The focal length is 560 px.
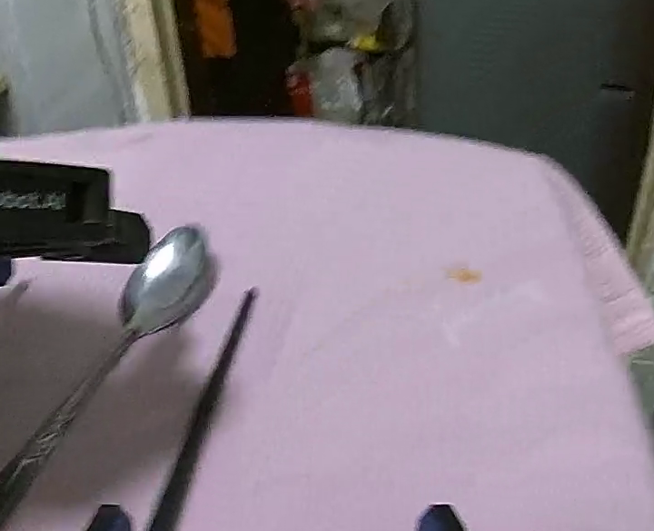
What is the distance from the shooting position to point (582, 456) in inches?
6.19

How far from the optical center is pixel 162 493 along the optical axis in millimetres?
150

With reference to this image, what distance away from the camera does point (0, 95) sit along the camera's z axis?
0.702 meters

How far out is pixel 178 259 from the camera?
22.0 centimetres

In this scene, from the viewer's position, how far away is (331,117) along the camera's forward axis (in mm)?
1562

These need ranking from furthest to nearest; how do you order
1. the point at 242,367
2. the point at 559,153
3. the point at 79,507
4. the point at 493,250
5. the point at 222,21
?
the point at 222,21 → the point at 559,153 → the point at 493,250 → the point at 242,367 → the point at 79,507

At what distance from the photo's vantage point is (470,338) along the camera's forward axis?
20.4cm

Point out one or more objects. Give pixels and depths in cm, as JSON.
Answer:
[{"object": "chopstick", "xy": [194, 437], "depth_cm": 16.8}, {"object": "spoon", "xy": [118, 350], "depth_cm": 20.2}]

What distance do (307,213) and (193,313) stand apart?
3.34 inches

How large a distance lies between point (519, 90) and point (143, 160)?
84.1 cm

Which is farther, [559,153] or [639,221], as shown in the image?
[559,153]

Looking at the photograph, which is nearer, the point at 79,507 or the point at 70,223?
the point at 70,223

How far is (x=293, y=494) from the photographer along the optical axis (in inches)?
5.93

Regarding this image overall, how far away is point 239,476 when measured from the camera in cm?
15.6

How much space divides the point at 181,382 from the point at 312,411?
0.049 m

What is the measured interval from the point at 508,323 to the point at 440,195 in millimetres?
101

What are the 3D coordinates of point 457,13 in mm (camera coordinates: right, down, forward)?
(234, -453, 903)

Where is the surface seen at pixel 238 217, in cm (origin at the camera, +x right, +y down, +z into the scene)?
(-4.3, -2.4, 27.5)
